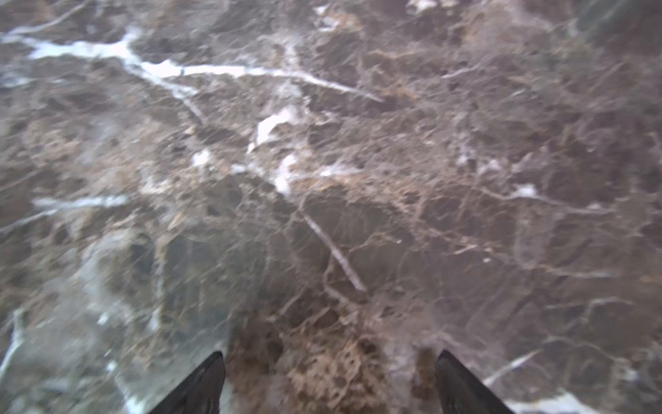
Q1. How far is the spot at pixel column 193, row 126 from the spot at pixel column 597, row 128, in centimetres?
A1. I'd say 20.7 cm.

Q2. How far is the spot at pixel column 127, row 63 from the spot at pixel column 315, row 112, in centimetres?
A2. I'd say 10.9 cm.

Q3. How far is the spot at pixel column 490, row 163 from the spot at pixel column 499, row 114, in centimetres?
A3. I'd say 2.6 cm.

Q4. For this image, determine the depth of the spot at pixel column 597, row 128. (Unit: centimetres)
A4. About 11.7 cm from the camera.

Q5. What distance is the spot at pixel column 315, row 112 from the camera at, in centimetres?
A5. 12.1 cm.

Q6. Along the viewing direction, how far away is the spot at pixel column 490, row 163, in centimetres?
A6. Looks like 11.5 cm.

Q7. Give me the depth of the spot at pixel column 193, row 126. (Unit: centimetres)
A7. Roughly 12.1 cm from the viewpoint.

